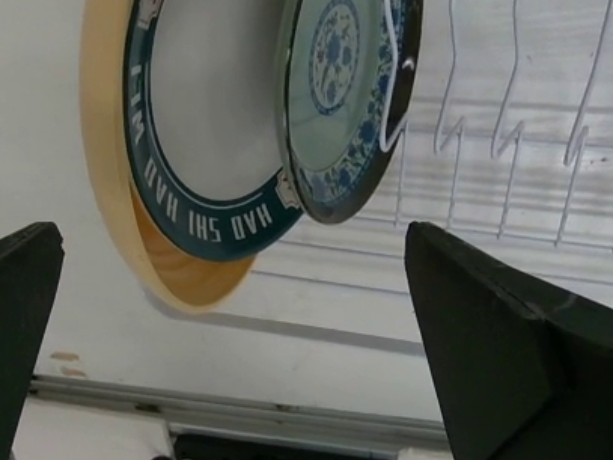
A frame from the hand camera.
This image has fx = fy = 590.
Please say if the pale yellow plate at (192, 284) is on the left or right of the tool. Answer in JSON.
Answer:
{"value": "left"}
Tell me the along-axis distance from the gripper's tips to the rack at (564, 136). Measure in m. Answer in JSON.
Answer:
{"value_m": 0.141}
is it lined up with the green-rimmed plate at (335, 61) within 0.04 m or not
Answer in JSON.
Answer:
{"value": false}
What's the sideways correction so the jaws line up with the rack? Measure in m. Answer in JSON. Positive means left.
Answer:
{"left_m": -0.182}
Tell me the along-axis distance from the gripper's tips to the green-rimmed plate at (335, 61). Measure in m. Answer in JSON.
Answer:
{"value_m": 0.127}
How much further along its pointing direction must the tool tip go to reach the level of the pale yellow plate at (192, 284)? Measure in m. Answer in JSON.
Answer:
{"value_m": 0.034}
